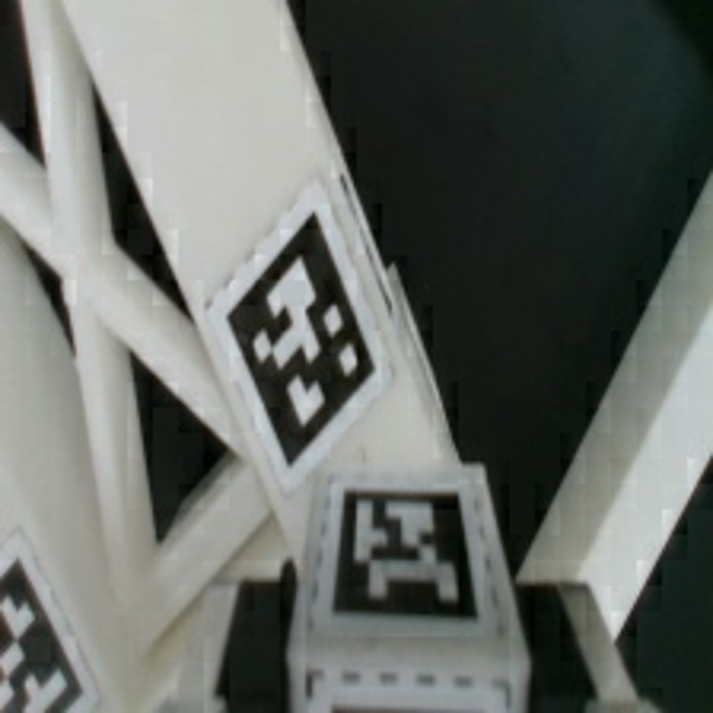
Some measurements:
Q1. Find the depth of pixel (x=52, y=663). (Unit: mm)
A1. Around 101 millimeters.

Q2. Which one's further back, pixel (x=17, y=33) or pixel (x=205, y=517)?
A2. Pixel (x=17, y=33).

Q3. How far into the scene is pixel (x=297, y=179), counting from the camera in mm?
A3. Around 88 millimeters.

